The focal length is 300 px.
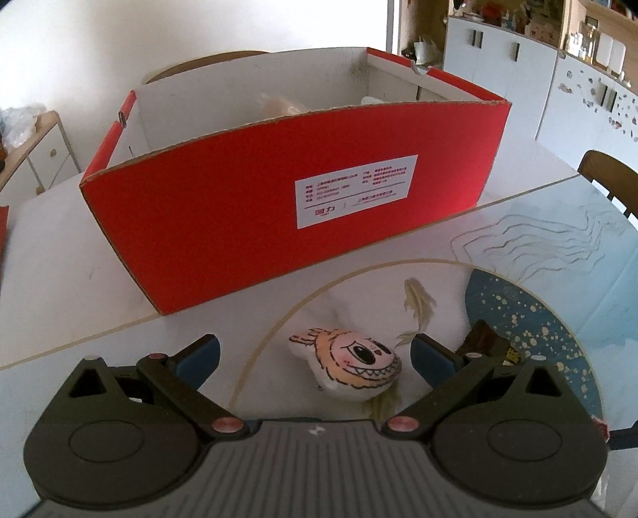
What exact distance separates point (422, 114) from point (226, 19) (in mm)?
979

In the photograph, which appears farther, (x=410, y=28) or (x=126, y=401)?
(x=410, y=28)

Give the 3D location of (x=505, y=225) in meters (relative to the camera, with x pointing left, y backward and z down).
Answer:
(-0.176, -0.230, -0.035)

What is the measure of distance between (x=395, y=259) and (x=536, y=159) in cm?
33.0

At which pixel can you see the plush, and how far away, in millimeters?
(351, 367), 117 millimeters

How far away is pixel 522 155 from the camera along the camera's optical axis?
331 millimetres

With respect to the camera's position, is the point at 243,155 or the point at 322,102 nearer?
the point at 243,155

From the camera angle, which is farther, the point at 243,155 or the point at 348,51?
the point at 348,51

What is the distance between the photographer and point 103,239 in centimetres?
23.4

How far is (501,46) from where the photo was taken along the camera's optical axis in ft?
4.351

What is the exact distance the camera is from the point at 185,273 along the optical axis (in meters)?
0.160

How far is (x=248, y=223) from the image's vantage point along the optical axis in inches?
6.04

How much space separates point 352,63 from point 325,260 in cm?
25.7

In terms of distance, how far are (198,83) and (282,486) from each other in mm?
327

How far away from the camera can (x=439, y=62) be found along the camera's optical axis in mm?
2064

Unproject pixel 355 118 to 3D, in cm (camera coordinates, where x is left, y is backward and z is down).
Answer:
(-2.0, -13.0, -7.0)

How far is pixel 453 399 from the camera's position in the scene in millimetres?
67

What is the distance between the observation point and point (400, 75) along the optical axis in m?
0.260

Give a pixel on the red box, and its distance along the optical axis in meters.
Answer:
(247,223), 0.153 meters
